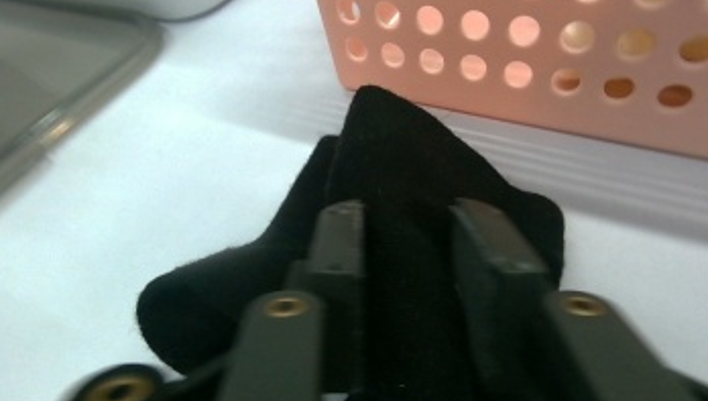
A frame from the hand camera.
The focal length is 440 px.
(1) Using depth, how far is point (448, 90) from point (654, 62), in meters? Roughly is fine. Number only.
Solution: 0.06
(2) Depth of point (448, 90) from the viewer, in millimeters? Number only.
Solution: 161
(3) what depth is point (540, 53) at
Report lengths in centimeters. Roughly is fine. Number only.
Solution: 13
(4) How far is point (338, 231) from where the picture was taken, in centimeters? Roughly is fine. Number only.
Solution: 9
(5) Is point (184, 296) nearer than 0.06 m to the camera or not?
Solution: No
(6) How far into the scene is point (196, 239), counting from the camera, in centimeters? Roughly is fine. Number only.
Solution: 15
